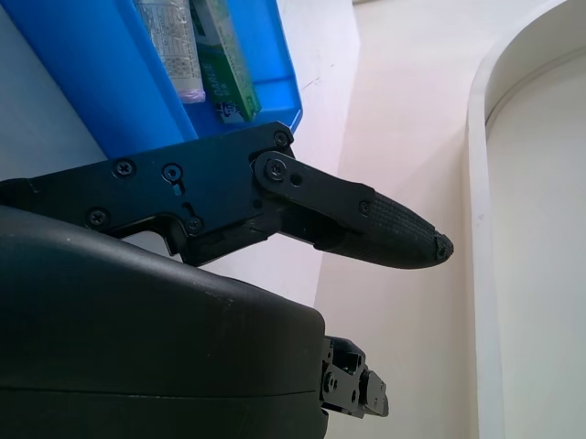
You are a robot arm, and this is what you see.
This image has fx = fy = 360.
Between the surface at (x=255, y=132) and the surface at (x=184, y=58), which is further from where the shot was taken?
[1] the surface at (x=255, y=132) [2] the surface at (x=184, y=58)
2
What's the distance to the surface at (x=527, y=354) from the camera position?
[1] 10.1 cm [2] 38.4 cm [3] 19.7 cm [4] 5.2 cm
2
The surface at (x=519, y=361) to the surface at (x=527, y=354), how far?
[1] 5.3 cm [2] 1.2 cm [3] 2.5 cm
2
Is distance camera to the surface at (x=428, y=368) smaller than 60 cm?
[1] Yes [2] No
1
